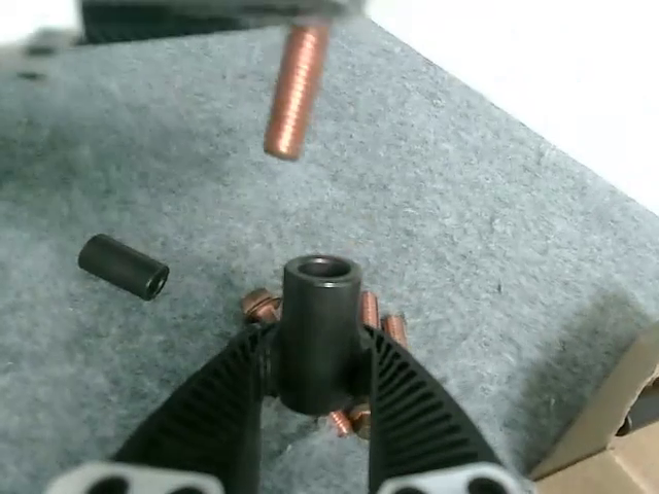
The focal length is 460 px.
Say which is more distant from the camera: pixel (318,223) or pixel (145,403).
pixel (318,223)
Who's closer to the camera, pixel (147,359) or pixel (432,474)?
pixel (432,474)
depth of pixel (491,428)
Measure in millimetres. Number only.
215
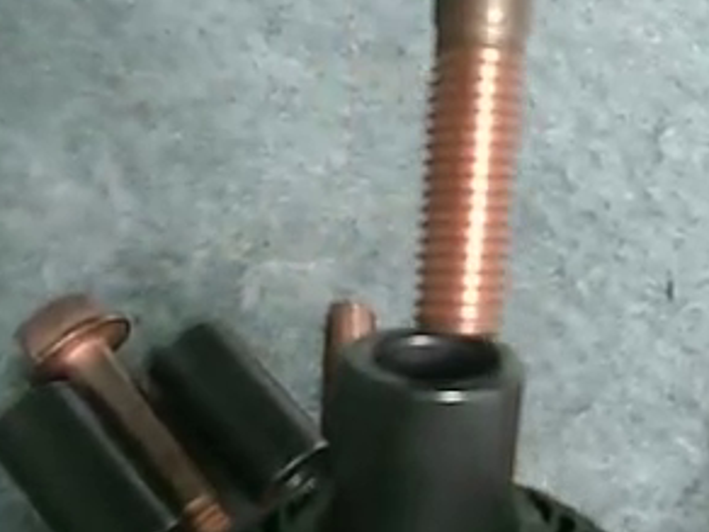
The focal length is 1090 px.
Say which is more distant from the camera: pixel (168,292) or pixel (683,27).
pixel (683,27)
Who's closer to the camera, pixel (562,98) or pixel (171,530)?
pixel (171,530)
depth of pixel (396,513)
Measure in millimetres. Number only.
104
